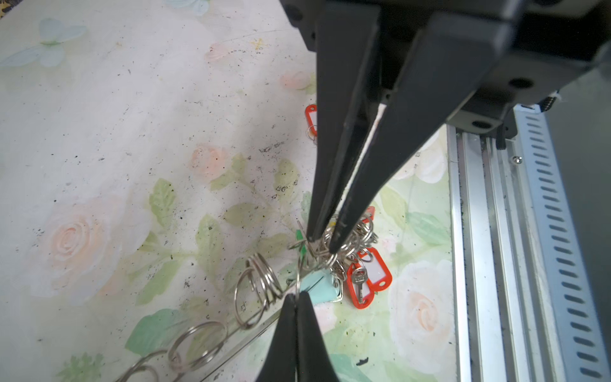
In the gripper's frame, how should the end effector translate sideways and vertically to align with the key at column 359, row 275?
right: 6.1 centimetres and down: 7.6 centimetres
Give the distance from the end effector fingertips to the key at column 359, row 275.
12.8 centimetres
